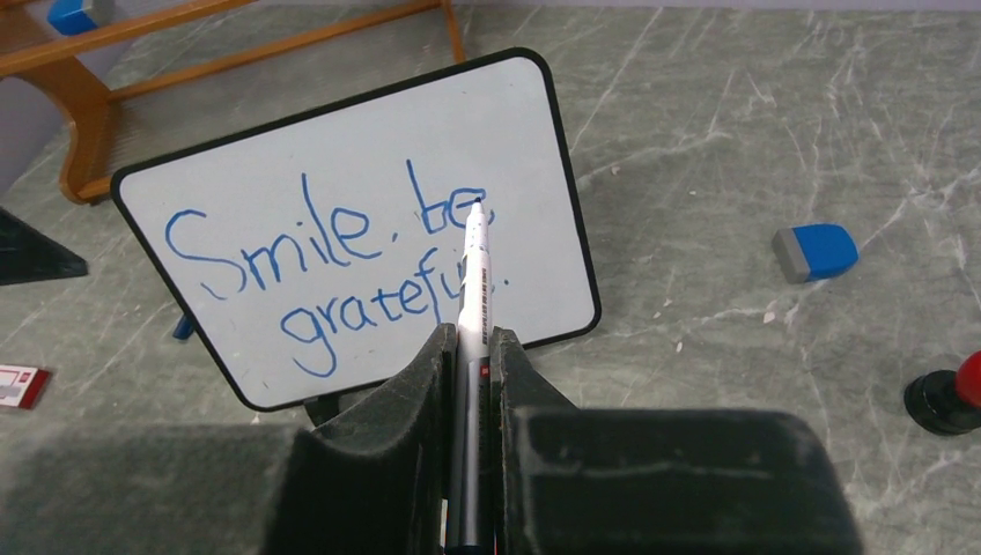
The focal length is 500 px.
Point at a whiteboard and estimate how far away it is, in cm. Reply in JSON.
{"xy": [297, 219], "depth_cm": 34.0}
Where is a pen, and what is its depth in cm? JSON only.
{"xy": [467, 503], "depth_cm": 10.0}
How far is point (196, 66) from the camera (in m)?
0.67
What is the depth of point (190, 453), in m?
0.03
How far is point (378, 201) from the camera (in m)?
0.34
